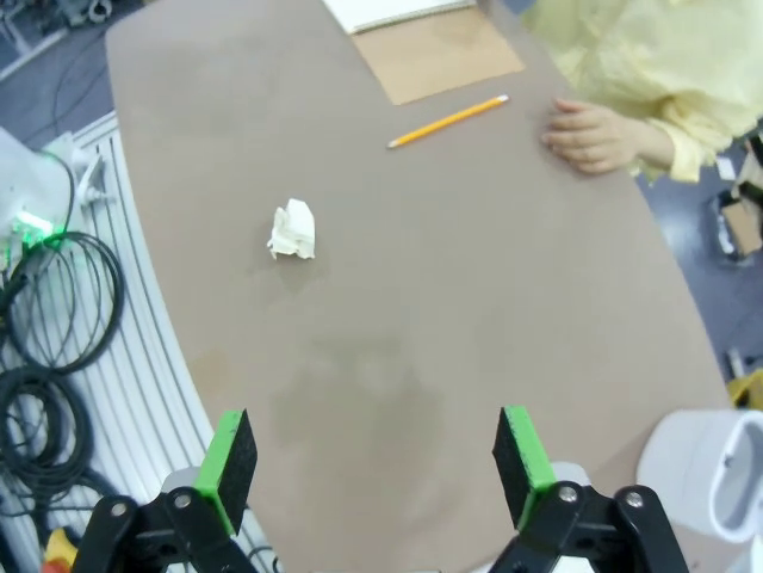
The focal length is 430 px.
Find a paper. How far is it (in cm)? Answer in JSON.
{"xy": [292, 238], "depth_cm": 42.6}
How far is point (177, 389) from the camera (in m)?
0.542
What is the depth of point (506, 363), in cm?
44.2
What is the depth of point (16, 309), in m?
0.528
